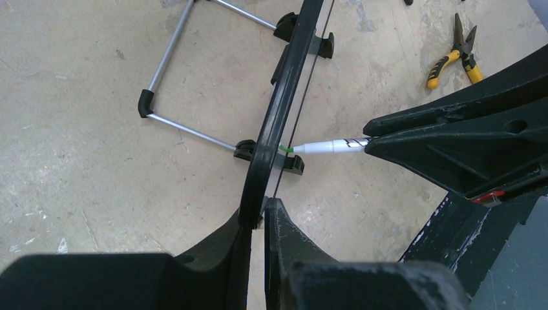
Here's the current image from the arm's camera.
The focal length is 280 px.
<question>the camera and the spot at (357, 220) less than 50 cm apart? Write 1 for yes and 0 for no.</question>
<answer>1</answer>
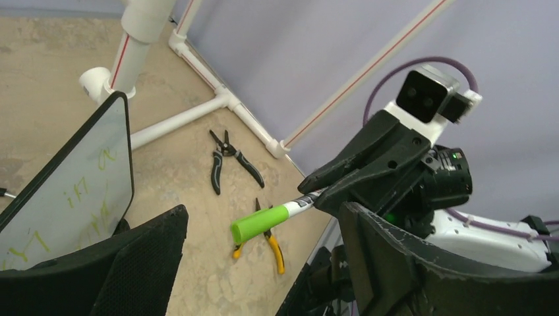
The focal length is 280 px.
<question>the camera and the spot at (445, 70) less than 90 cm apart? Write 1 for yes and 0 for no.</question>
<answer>1</answer>
